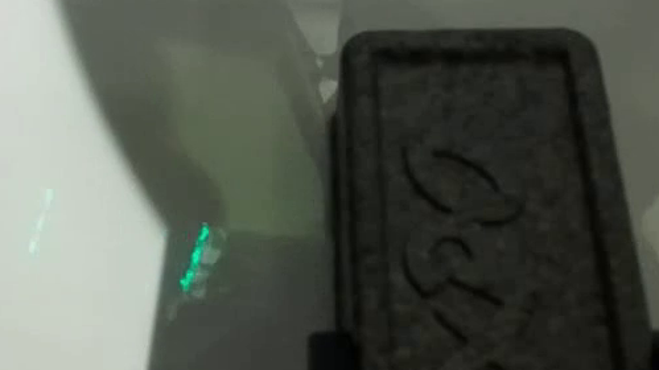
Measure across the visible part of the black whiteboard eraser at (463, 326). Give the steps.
Real size: about 4.7 cm
Endpoints: (357, 346), (641, 293)
Size in pixels = sqrt((641 - 357)^2 + (346 - 293)^2) = 289 px
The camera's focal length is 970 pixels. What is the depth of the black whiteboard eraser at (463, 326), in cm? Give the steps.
Distance = focal length * real size / size in pixels = 970 * 4.7 / 289 = 15.8 cm
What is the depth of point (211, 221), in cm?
20.0
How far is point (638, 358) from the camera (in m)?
0.15
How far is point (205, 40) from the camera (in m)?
0.22
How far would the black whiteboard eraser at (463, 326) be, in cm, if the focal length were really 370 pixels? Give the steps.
Distance = focal length * real size / size in pixels = 370 * 4.7 / 289 = 6.0 cm
